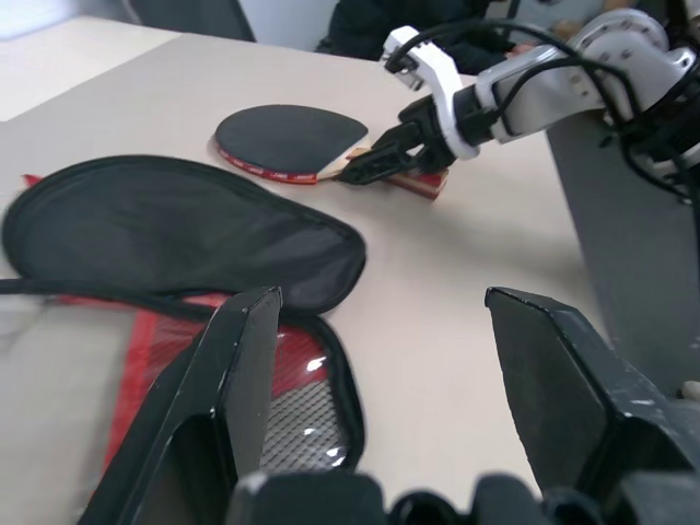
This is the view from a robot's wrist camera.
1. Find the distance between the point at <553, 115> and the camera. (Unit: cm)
Roughly 31.0 cm.
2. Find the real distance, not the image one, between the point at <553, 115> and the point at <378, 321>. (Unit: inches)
7.7 in
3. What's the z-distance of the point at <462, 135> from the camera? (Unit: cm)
34.1 cm.
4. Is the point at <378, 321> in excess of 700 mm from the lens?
No.
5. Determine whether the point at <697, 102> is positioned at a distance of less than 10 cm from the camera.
No.
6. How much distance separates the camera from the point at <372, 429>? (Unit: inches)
That's 9.3 in.
